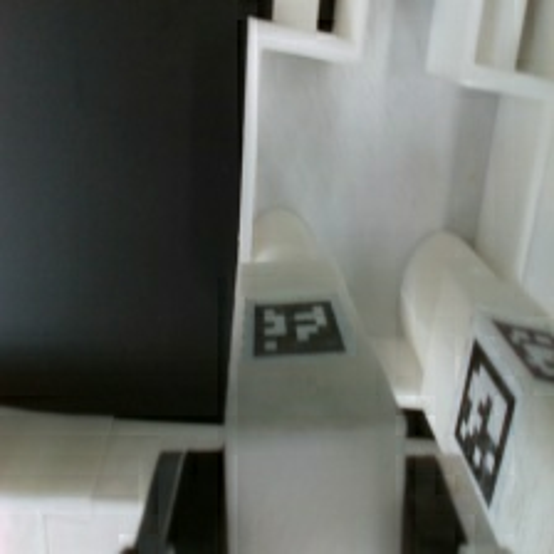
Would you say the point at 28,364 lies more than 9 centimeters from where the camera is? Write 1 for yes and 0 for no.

1

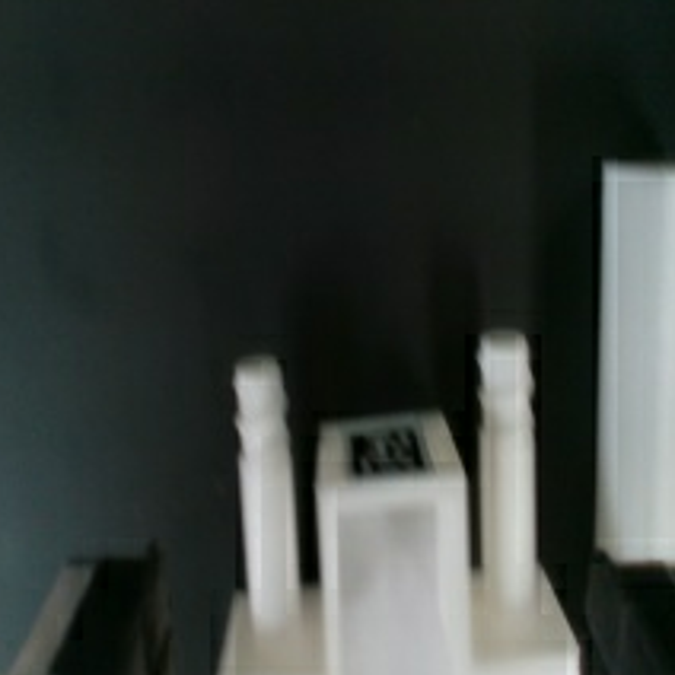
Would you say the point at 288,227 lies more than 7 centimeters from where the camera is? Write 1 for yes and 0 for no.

1

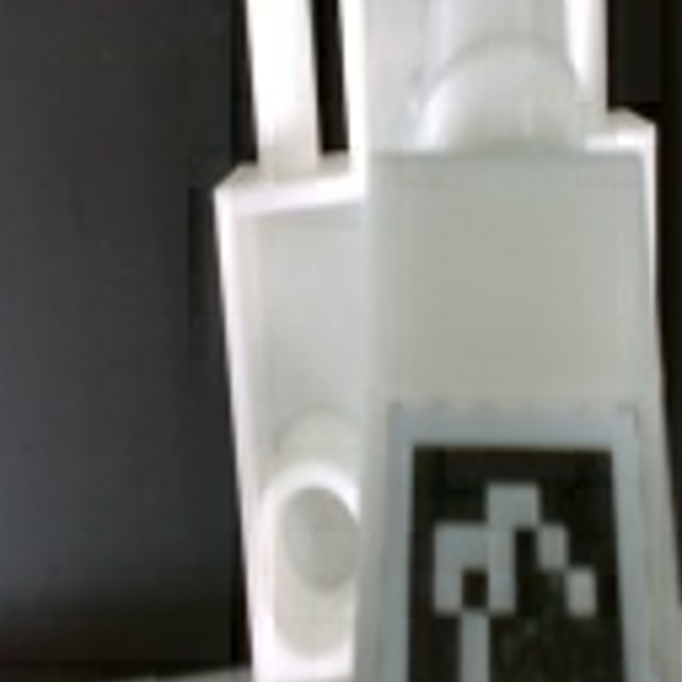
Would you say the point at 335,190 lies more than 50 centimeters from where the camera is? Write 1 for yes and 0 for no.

0

